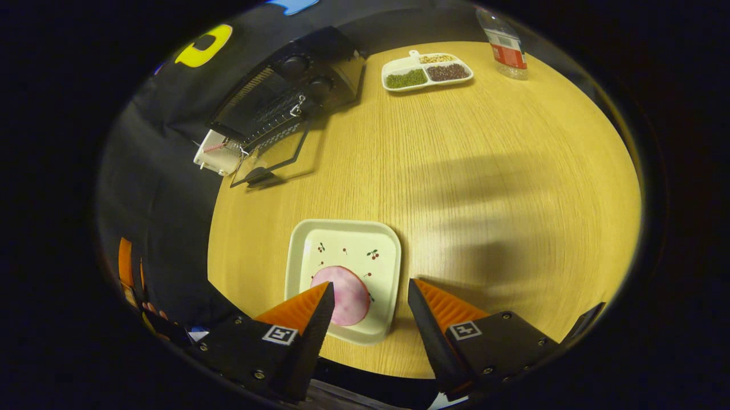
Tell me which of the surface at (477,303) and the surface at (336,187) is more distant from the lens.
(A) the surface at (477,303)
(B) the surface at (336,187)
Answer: B
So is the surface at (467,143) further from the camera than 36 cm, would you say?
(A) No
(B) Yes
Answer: A
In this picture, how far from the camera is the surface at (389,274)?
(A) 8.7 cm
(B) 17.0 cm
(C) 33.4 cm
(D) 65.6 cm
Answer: B
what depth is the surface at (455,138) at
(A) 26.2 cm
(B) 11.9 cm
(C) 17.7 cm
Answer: C
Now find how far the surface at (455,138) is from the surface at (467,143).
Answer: 1.7 cm.
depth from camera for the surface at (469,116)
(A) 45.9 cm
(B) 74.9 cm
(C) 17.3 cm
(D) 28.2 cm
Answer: C
